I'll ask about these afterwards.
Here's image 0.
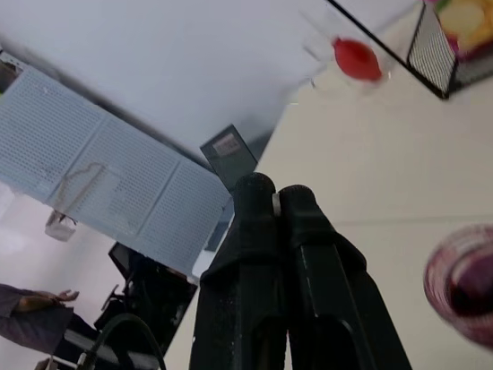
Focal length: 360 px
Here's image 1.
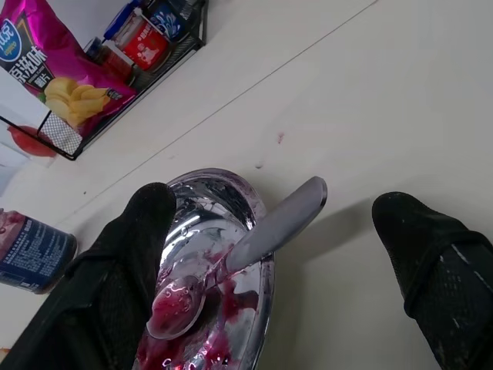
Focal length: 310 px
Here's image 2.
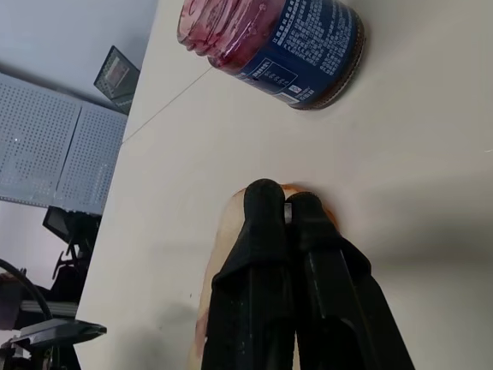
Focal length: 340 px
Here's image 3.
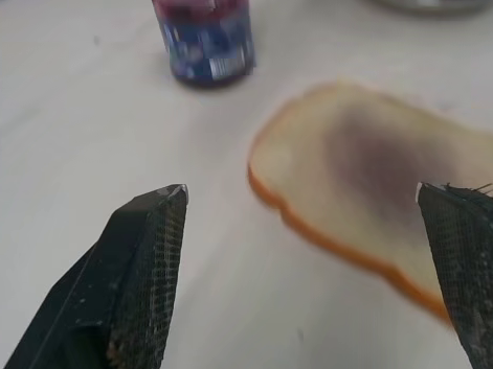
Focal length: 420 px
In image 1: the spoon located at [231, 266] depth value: 12.3 cm
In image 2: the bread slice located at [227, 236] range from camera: 20.6 cm
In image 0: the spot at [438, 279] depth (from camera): 18.6 cm
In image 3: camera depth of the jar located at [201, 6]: 22.0 cm
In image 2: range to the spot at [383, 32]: 15.9 cm
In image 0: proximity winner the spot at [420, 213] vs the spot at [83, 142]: The spot at [420, 213]
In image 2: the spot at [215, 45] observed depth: 14.6 cm
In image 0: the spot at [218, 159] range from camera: 124.5 cm
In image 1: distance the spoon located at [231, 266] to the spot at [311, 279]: 3.1 cm
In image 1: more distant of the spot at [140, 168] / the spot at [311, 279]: The spot at [140, 168]
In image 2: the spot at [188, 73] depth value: 41.5 cm
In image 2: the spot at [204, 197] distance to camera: 28.1 cm
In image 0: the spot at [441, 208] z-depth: 31.0 cm
